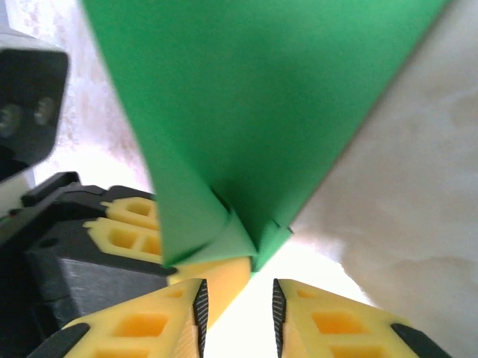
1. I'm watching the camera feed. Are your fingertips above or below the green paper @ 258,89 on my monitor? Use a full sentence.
In the photo, the fingertips are below the green paper @ 258,89.
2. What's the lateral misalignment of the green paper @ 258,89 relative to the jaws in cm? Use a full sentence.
With respect to the gripper tips, the lateral displacement of the green paper @ 258,89 is 0.6 cm right.
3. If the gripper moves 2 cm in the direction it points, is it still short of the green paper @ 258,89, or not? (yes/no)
yes
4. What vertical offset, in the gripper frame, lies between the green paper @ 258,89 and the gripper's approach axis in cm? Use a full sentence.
To line the gripper up with the green paper @ 258,89 in its own frame, it must move 5.7 cm up.
